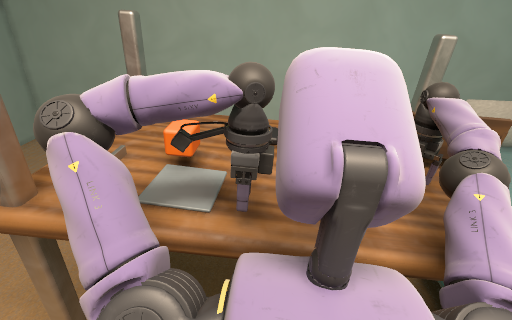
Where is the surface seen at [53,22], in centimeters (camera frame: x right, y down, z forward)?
(-159.2, -108.1, 212.9)

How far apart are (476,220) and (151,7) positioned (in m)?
2.339

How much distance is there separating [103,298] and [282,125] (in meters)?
0.228

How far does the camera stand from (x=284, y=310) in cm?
21.4

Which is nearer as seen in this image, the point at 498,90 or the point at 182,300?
the point at 182,300

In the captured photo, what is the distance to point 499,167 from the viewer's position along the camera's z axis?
0.366 m

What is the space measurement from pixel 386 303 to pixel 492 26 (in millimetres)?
2544

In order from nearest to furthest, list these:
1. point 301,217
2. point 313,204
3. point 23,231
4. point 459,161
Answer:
1. point 313,204
2. point 301,217
3. point 459,161
4. point 23,231

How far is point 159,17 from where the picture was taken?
2.055 m

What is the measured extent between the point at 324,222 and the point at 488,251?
22.1 centimetres

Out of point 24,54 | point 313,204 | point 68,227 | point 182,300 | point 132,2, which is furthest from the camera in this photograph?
point 24,54

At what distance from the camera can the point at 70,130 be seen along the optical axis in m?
0.293

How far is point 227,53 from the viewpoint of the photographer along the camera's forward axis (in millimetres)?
2140

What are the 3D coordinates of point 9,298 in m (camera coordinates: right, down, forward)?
(-1.061, 0.596, 1.165)

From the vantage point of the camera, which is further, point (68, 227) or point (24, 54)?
point (24, 54)

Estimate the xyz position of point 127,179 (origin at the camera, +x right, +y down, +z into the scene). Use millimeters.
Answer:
(-146, 22, 309)

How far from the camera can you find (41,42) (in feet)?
7.242

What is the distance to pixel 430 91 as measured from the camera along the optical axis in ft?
1.775

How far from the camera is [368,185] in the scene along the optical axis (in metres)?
0.183

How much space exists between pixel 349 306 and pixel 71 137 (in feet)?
1.036

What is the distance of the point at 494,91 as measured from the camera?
6.965 ft

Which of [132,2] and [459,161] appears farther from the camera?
[132,2]

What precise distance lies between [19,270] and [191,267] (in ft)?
2.635
